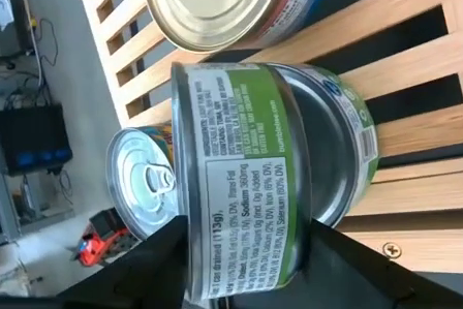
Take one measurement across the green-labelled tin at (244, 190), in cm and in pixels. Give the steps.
True span ~ 7.2 cm
Opposite edges: (233, 64), (253, 291)
Apparent span = sqrt((253 - 233)**2 + (291 - 64)**2) = 228 px
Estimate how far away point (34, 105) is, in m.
2.488
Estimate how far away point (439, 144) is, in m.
0.136
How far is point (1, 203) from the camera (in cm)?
254.5
